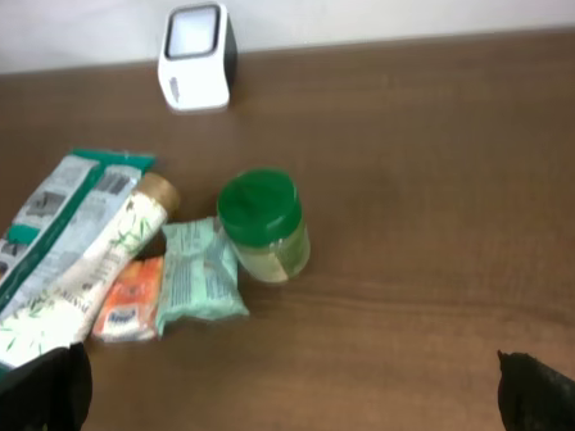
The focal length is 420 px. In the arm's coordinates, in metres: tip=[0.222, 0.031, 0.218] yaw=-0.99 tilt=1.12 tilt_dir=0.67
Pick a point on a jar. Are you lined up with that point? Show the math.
Jar: pixel (262, 223)
Spot straight below the gripper: below the picture
Error right in the picture ≈ -0.045 m
Error up in the picture ≈ 0.166 m
Picture right, in the arm's axes = (cos(yaw), sin(yaw)) = (cos(-0.99), sin(-0.99)) = (0.549, -0.836)
Picture up, in the arm's axes = (-sin(yaw), cos(yaw)) = (0.836, 0.549)
Move = error right × picture right + error up × picture up = -0.045 × (0.549, -0.836) + 0.166 × (0.836, 0.549) = (0.114, 0.129) m
Goal = tip + move = (0.222, 0.031) + (0.114, 0.129) = (0.336, 0.160) m
Distance to move = √(0.114² + 0.129²) = 0.172 m
Lined up (within 0.02 m)? 0.172 ≥ 0.02, so no
